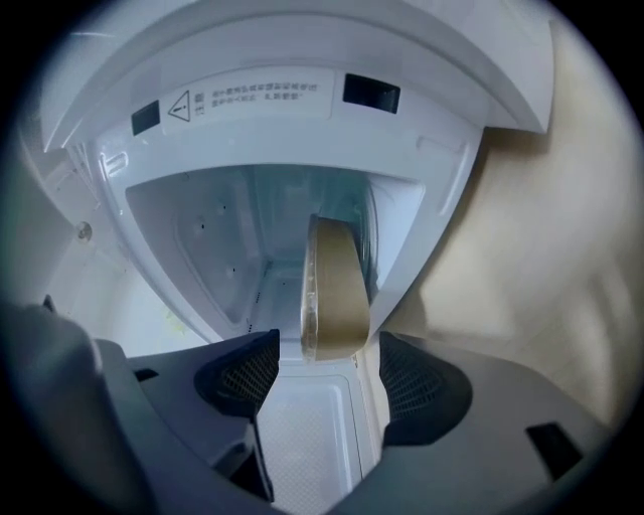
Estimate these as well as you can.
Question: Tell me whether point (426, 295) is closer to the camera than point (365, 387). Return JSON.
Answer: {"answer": true}

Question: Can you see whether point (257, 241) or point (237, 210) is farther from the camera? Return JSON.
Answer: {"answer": "point (257, 241)"}

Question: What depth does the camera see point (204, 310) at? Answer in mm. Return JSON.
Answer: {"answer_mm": 140}

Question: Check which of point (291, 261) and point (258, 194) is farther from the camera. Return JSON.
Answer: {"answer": "point (291, 261)"}

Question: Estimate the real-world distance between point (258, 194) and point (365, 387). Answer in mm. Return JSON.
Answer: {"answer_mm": 428}

